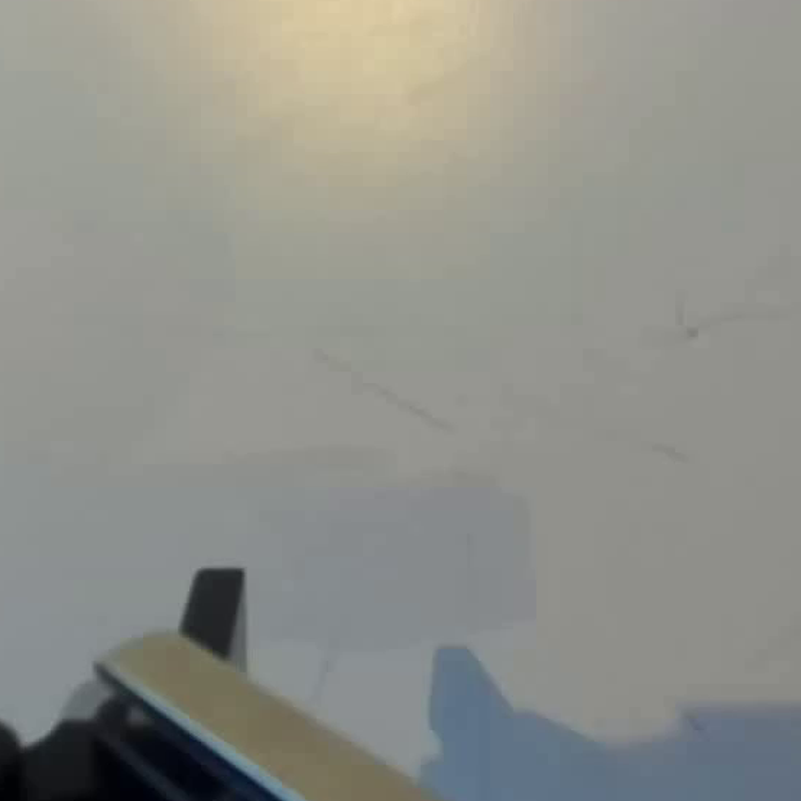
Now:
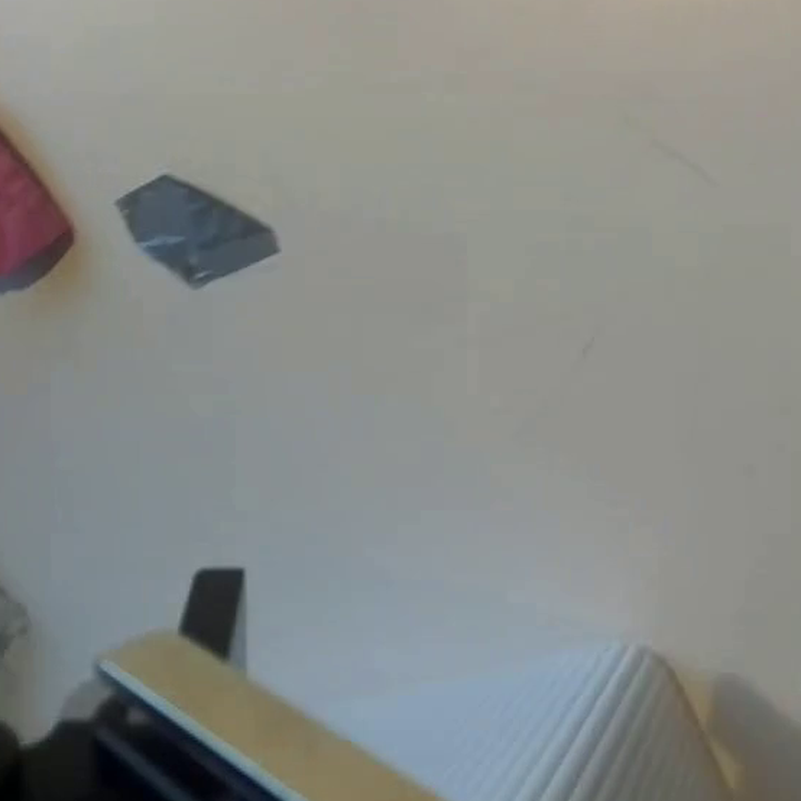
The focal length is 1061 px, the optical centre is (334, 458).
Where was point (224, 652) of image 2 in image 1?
on the gripper
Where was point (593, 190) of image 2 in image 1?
[293, 455]
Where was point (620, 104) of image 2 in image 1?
[308, 341]
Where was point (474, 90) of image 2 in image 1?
[112, 342]
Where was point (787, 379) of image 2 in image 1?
[596, 674]
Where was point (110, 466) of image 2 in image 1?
out of view
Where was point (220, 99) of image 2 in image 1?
out of view
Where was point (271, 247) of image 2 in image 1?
out of view
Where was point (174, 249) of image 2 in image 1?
out of view
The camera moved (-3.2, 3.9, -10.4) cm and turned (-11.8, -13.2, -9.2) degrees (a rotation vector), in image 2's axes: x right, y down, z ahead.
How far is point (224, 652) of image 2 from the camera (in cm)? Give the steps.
In image 1: it moves with the camera, so can't triangulate
Estimated depth ≈ 12.5 cm
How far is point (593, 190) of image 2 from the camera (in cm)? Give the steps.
In image 1: (293, 455)
Lens distortion: small
With the camera's turn undone = (293, 455) rotated by (11.8, 13.2, 9.2) degrees = (561, 244)
Disparity in y = 244 − 190 = 54 px
Pixels from centre = 244 − 458 = -214 px
Depth = (focal length × move down − pixels from centre × move ahead) / disparity = (1061 × 3.9 − (-214) × (-10.4)) / 54 = (4137.9 − 2225.6) / 54 = 1912.3 / 54 = 35.4 cm
